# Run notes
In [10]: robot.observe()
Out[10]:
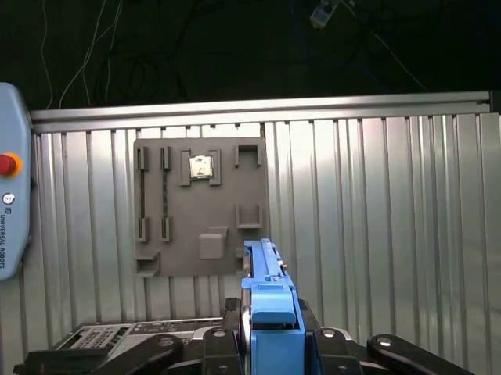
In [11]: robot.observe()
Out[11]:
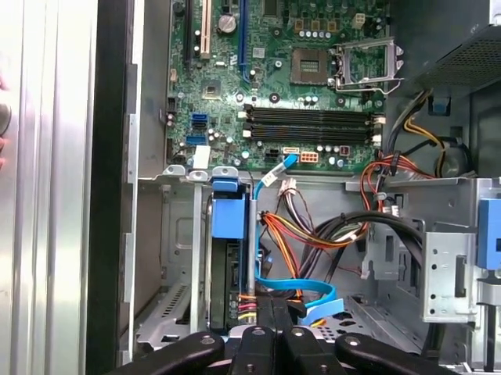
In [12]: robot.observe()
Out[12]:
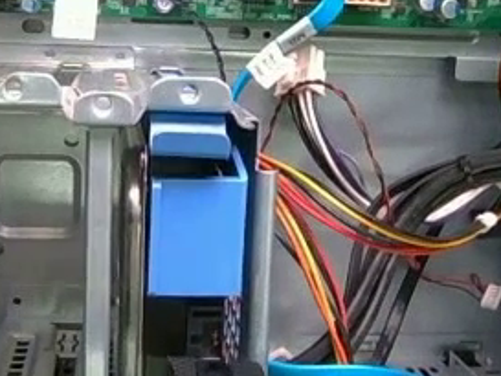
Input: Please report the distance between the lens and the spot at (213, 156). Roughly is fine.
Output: ~6 in
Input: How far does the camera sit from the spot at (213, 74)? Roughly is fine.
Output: ~12 in
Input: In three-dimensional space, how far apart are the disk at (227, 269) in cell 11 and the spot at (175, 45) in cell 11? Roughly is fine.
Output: ~11 in
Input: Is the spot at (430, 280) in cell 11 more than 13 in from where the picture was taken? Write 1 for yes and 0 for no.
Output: 0
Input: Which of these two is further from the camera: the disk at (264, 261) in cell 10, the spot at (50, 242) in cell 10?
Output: the spot at (50, 242) in cell 10
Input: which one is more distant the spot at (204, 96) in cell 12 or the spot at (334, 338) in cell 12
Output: the spot at (334, 338) in cell 12
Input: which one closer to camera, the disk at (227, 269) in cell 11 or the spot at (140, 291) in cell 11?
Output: the disk at (227, 269) in cell 11
